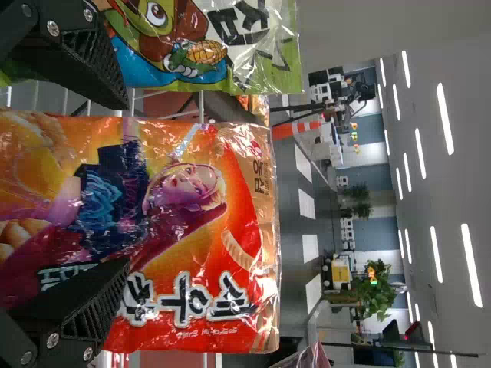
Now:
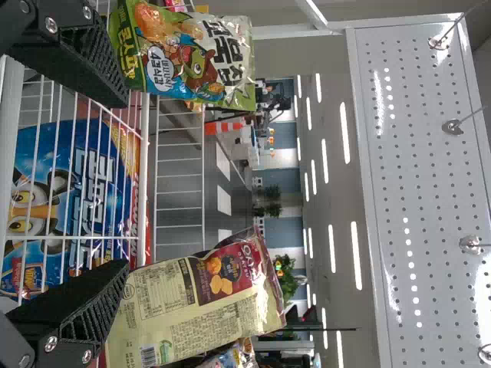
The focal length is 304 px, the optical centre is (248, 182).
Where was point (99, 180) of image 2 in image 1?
hidden
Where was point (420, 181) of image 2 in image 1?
out of view
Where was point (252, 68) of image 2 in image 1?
[291, 7]
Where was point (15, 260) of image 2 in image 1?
out of view
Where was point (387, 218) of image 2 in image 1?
out of view
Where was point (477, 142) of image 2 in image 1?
out of view
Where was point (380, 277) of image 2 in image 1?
out of view
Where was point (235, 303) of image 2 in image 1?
out of view
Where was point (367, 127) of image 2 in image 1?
out of view
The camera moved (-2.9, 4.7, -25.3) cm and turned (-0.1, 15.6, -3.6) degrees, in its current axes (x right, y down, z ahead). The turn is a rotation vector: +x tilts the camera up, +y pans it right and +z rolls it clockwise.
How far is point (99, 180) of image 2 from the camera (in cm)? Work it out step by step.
In image 1: hidden, so can't triangulate
Estimated depth ~ 43.1 cm
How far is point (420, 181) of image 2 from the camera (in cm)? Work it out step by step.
In image 1: out of view, so can't triangulate
Estimated depth ~ 44.0 cm
